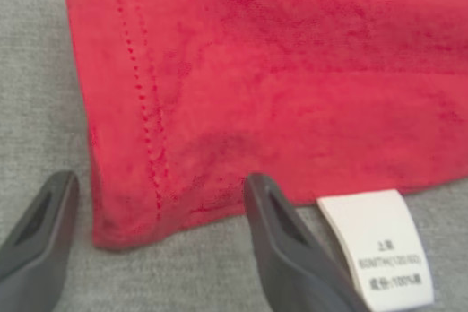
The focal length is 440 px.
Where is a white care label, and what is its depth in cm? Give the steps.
Pixel: (378, 248)
Opposite edges: (357, 194), (409, 308)
Span in pixels = √((409 − 357)² + (308 − 194)²) = 125 px
True span ≈ 3.2 cm
Distance = focal length × true span / span in pixels = 440 × 3.2 / 125 = 11.3 cm
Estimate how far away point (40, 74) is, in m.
0.133
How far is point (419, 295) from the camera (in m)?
0.112
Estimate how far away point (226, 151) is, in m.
0.115
